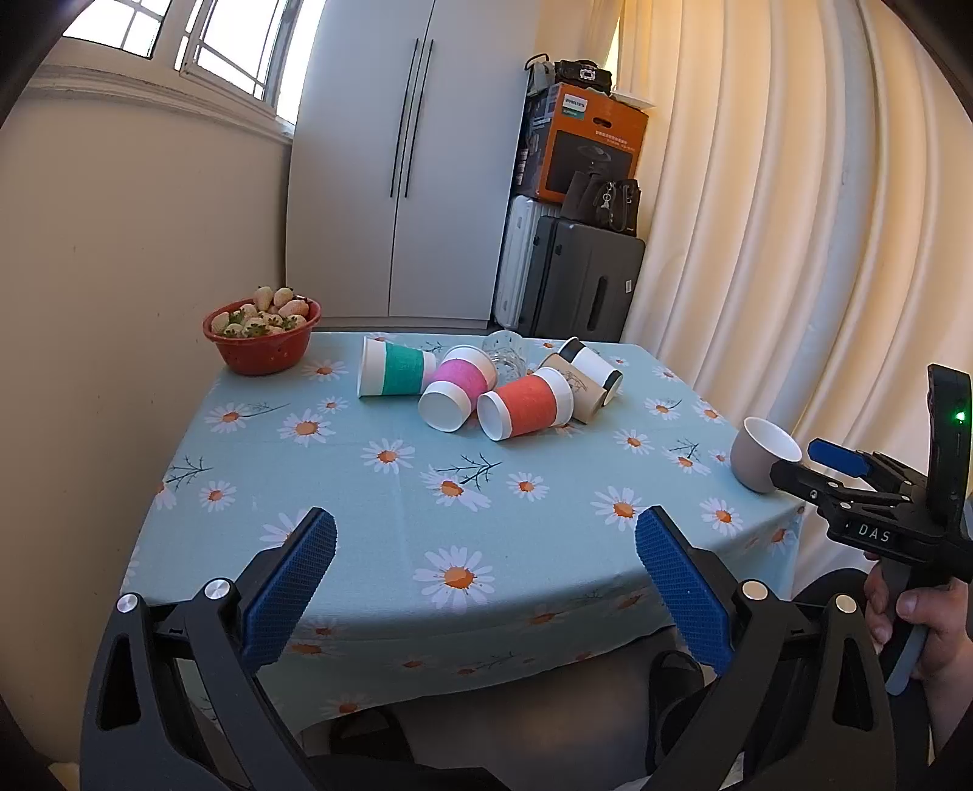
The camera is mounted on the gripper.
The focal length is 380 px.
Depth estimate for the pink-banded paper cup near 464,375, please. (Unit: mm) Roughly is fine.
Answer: It's about 420 mm away.
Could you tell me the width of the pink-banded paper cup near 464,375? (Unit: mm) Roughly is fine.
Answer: 59 mm wide.
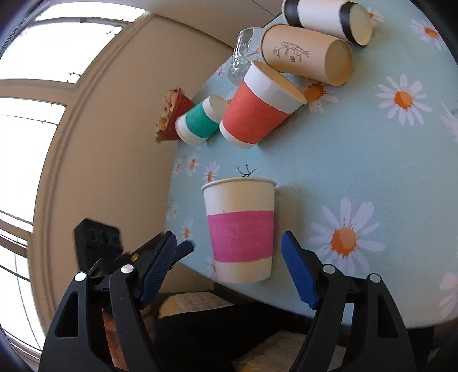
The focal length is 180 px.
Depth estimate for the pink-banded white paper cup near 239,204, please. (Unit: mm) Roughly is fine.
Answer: It's about 144 mm away.
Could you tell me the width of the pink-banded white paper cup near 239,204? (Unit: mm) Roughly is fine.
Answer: 59 mm wide.
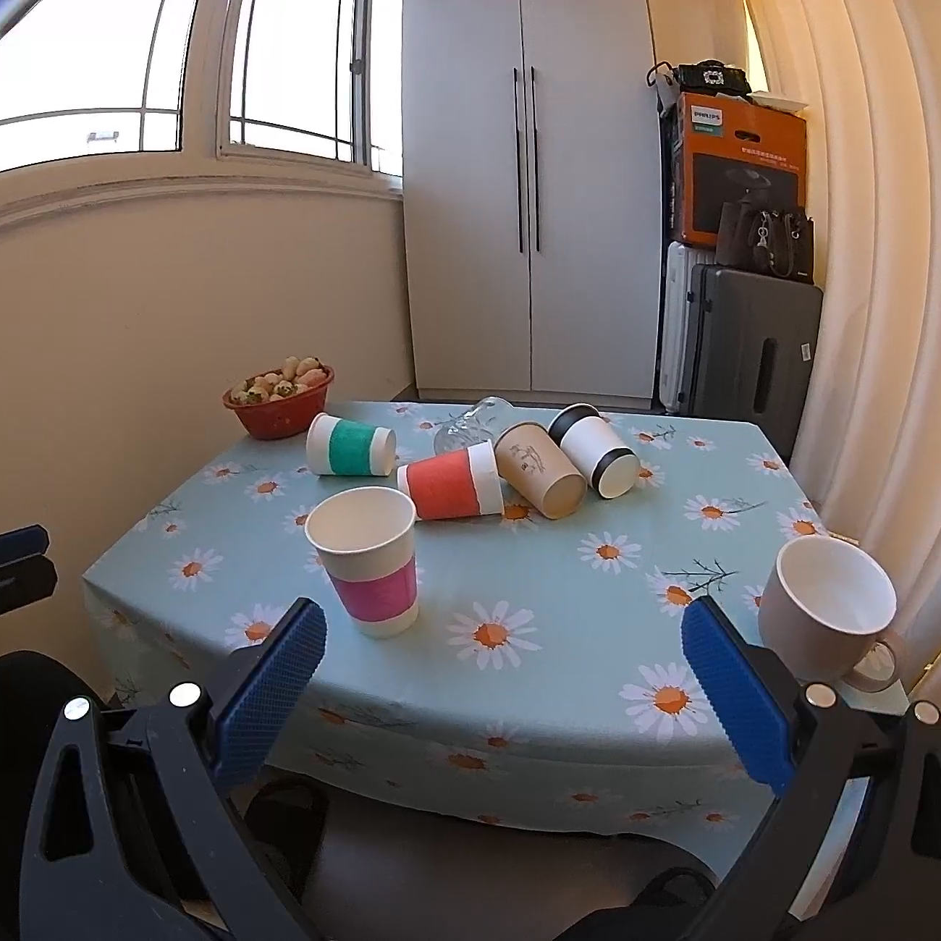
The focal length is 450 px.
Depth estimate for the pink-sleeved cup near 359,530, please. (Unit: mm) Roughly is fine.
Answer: It's about 291 mm away.
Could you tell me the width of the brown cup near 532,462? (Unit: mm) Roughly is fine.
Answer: 56 mm wide.
